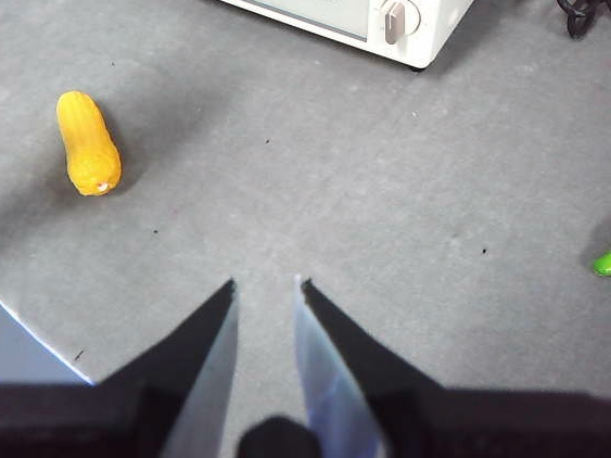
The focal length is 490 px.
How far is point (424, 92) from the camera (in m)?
0.48
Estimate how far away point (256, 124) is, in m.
0.48
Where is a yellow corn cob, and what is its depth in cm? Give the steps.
Pixel: (89, 142)
Edges: (64, 147), (112, 138)
Span in pixels = sqrt((112 - 64)^2 + (147 - 138)^2) = 49 px
True span ≈ 4.3 cm
Depth = focal length * true span / span in pixels = 490 * 4.3 / 49 = 43.0 cm
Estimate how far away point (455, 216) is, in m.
0.41
